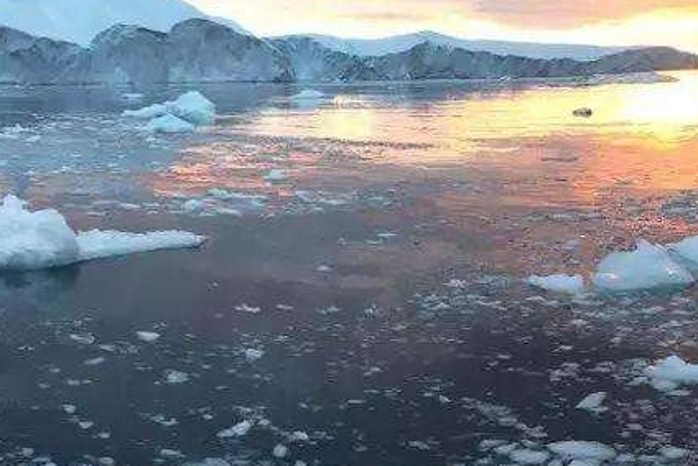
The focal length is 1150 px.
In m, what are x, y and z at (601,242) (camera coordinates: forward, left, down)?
(10.05, -2.18, 0.09)

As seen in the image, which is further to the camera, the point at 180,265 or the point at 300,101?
the point at 300,101

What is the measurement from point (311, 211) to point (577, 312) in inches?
188

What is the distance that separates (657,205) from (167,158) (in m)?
7.91

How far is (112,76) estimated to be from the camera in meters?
54.9

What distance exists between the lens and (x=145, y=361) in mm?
6191

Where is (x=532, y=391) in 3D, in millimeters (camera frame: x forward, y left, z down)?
(5717, -903, 781)

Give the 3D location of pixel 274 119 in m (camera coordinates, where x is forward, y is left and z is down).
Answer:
(28.90, 1.89, -2.84)

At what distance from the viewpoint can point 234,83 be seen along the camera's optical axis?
191ft

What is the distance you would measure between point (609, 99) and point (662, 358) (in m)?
36.3

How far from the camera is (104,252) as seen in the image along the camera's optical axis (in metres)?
9.20

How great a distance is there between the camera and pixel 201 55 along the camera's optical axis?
56.8 metres

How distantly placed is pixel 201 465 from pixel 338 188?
30.6ft

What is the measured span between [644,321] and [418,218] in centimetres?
451

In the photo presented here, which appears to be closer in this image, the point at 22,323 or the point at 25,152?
the point at 22,323

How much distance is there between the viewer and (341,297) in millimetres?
7751

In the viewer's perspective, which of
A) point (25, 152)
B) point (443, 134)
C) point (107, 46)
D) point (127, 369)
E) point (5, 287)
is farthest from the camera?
point (107, 46)

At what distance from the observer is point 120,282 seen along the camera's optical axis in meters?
8.23

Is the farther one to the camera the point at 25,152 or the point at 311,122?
the point at 311,122

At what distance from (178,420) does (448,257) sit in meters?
4.42

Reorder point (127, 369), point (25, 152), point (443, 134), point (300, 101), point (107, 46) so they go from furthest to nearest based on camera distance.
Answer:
point (107, 46), point (300, 101), point (443, 134), point (25, 152), point (127, 369)

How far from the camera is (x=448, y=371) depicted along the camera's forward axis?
6.04 metres

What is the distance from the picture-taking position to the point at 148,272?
8568 mm
